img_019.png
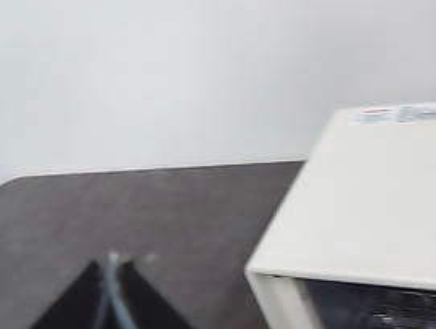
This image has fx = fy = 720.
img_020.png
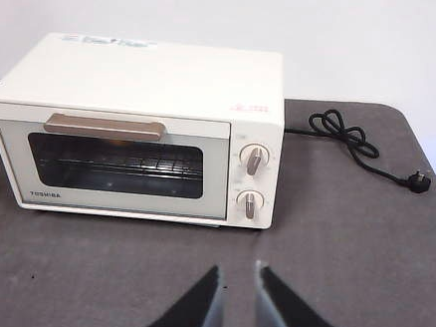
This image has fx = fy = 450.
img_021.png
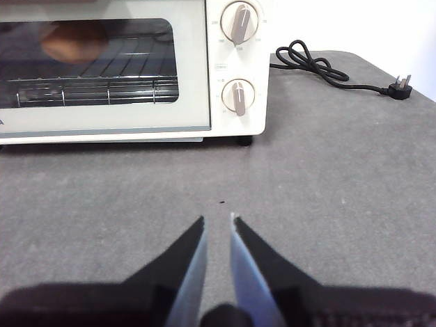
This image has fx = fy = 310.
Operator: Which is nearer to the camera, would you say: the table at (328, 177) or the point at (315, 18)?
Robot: The nearer one is the table at (328, 177).
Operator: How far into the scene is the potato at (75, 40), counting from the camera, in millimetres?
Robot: I'd say 316 mm.
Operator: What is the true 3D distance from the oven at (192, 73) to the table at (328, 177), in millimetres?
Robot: 190 mm
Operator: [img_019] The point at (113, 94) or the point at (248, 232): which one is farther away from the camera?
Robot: It would be the point at (113, 94).
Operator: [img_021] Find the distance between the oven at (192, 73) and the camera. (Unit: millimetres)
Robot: Approximately 338 mm.
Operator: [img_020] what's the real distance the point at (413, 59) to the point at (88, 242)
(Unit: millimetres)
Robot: approx 759 mm
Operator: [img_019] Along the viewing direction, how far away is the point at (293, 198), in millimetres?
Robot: 566 mm.
